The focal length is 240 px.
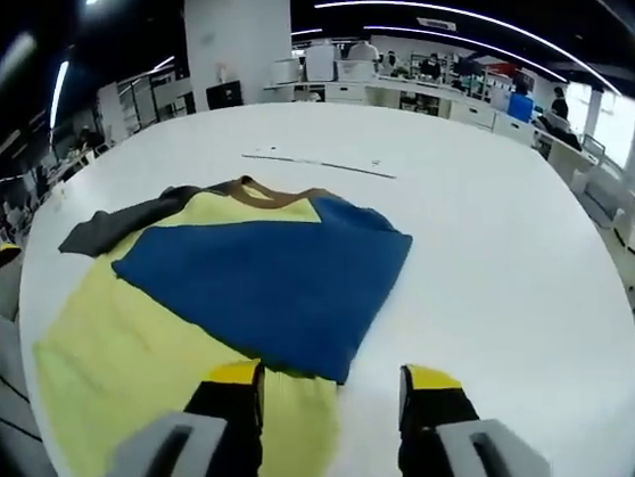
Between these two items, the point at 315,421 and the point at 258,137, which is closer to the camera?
the point at 315,421

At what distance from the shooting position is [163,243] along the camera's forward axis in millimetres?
231

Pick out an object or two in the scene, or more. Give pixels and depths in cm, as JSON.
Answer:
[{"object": "brown collar", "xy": [267, 195], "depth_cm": 29.5}, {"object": "blue sleeve", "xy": [258, 286], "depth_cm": 18.2}]

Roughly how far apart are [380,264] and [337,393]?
105mm

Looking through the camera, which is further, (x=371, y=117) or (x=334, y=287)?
(x=371, y=117)

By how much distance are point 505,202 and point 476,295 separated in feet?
0.685

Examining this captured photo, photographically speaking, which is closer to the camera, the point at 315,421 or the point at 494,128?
the point at 315,421

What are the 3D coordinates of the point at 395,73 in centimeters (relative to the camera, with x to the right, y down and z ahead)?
(162.6, -361.1, 411.7)

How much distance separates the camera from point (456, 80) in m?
3.638

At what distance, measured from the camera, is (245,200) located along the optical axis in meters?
0.279

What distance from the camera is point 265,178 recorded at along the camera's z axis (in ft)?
1.135

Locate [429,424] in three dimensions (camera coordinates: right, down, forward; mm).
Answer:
(35, 58, 53)

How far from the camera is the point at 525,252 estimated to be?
0.661ft

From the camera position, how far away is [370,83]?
1860 mm

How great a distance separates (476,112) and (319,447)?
7.454 ft

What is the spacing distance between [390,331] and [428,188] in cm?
22.3

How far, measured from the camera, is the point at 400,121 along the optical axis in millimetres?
582

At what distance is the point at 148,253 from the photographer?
222 millimetres
